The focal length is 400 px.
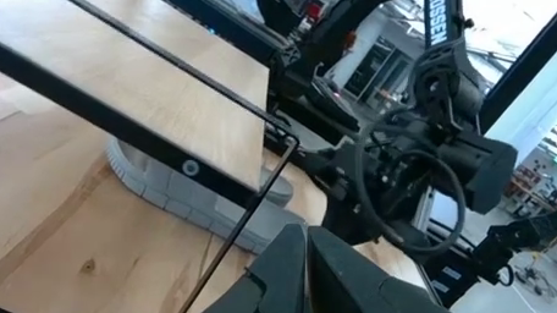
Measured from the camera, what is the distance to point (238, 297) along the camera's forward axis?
6.5cm

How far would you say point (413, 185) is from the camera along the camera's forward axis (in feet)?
1.319

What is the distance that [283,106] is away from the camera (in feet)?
2.485

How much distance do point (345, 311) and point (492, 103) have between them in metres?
0.745

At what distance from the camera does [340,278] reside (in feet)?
0.240

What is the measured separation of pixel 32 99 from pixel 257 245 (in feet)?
0.766

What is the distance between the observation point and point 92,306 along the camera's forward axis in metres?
0.222

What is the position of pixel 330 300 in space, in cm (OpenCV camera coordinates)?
(1.0, 2.9, 7.8)

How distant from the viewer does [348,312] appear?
0.067 metres

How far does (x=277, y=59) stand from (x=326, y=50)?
9.6 cm

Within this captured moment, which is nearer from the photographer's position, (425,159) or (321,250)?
(321,250)

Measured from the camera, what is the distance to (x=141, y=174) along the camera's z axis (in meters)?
0.328

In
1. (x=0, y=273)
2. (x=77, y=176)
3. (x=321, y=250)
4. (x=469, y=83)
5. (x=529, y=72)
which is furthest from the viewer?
(x=529, y=72)

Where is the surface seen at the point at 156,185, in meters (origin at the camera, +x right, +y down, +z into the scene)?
(-0.102, 0.024, 0.329)

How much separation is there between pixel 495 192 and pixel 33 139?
1.349 ft

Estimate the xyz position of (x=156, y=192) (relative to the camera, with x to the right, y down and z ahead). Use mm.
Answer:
(-103, 31, 332)

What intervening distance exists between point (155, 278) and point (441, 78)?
338 millimetres

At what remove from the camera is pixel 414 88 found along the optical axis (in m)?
0.437

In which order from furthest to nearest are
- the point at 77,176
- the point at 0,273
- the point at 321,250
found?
the point at 77,176, the point at 0,273, the point at 321,250

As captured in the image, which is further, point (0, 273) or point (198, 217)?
point (198, 217)

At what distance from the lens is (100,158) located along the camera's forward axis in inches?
12.97

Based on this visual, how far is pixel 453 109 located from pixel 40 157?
387 mm

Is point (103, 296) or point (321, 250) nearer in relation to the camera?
point (321, 250)
